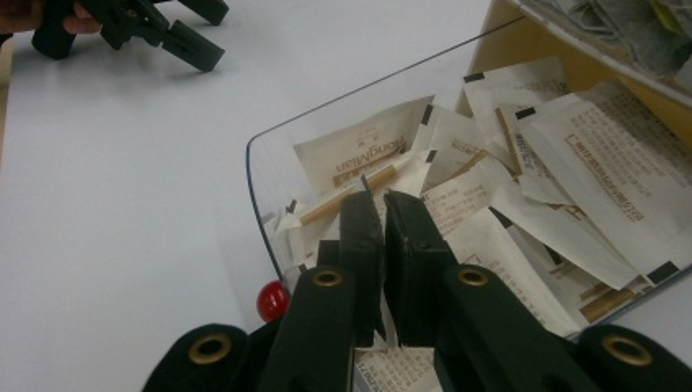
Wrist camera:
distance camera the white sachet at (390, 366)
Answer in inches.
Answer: Roughly 4.9 inches.
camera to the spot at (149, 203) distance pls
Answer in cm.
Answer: Roughly 20.0 centimeters.
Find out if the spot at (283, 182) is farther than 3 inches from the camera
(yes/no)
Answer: Yes.
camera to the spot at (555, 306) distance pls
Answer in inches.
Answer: Roughly 4.5 inches.
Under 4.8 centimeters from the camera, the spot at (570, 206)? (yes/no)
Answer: No.
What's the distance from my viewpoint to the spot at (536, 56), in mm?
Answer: Roughly 168 millimeters.
